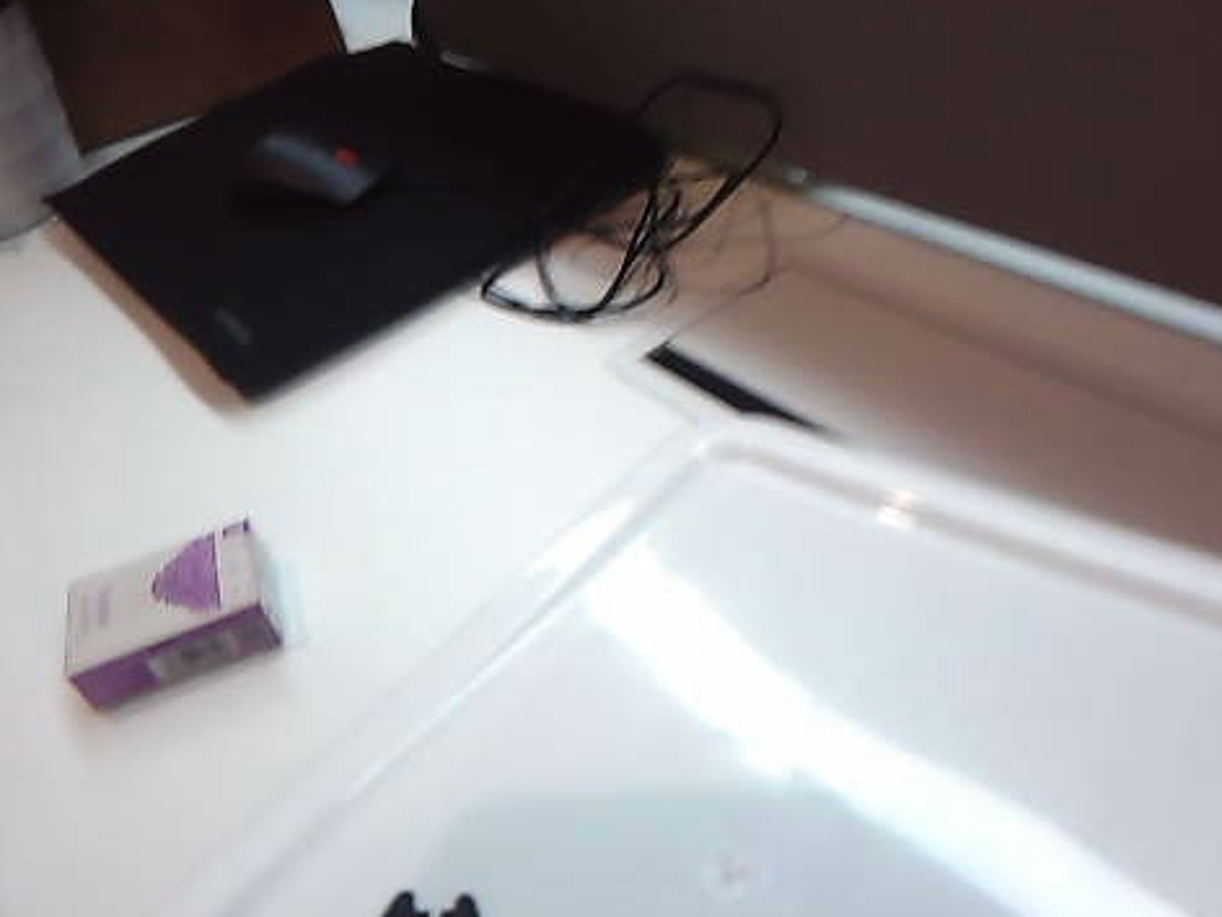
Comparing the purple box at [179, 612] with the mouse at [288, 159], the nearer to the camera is the purple box.
